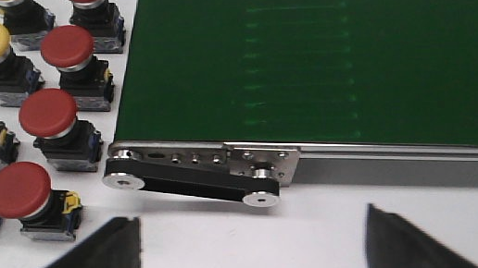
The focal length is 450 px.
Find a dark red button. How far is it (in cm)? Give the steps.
Position in the image: (18, 191)
Endpoints: (18, 162), (18, 217)
Apparent span = 217 - 162 = 55 px
True span: about 3.7 cm
Distance from the camera = focal length * true span / apparent span = 450 * 3.7 / 55 = 30.3 cm
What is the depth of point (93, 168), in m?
0.369
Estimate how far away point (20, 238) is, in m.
0.351
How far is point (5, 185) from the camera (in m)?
0.291
